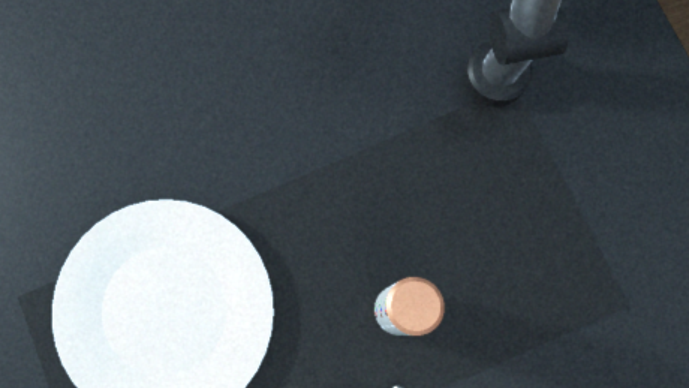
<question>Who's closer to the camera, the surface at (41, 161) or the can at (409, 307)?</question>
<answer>can at (409, 307)</answer>
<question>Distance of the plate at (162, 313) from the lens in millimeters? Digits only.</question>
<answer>885</answer>
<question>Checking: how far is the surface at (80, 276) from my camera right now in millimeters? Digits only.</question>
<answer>877</answer>
